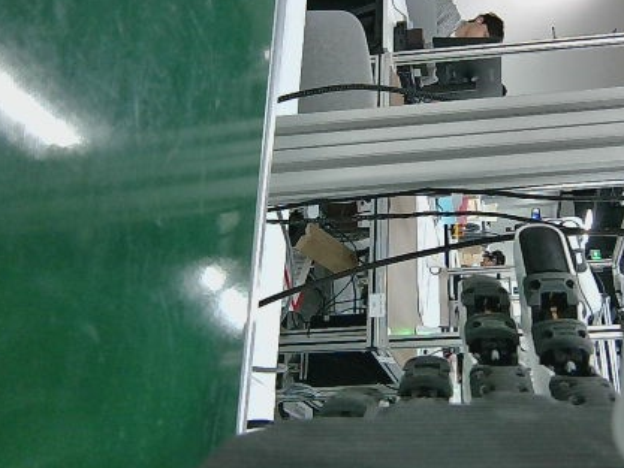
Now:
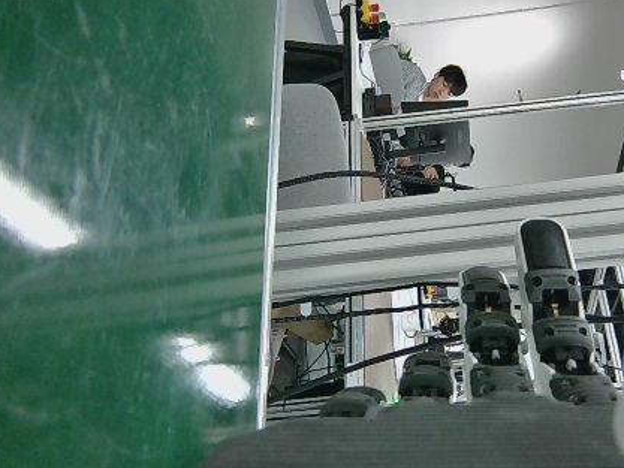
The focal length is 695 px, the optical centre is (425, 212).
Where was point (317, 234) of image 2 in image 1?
[329, 137]
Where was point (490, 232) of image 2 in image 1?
[497, 140]
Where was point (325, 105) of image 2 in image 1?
[352, 32]
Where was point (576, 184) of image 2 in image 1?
[587, 96]
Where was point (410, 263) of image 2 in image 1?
[423, 168]
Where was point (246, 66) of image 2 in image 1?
out of view
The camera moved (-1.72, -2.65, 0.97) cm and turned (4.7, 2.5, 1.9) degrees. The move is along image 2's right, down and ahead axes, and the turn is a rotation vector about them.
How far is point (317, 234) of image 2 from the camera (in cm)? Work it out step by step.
Same point in image 1: (329, 137)
Lens distortion: small
Without the rotation = (329, 137) rotated by (-4.7, -2.5, -1.9) degrees = (297, 198)
Disparity in y = 198 - 234 = -36 px
Pixels from centre = 198 - 212 = -14 px
Depth = (focal length * move down - pixels from centre * move ahead) / disparity = (695 * (-2.65) - (-14) * 0.97) / (-36) = (-1841.75 - (-13.58)) / (-36) = -1828.17 / (-36) = 50.8 cm
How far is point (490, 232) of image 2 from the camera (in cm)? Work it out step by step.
Same point in image 1: (497, 140)
Lens distortion: small
Without the rotation = (497, 140) rotated by (-4.7, -2.5, -1.9) degrees = (465, 196)
Disparity in y = 196 - 232 = -36 px
Pixels from centre = 196 - 212 = -16 px
Depth = (focal length * move down - pixels from centre * move ahead) / disparity = (695 * (-2.65) - (-16) * 0.97) / (-36) = (-1841.75 - (-15.52)) / (-36) = -1826.23 / (-36) = 50.7 cm
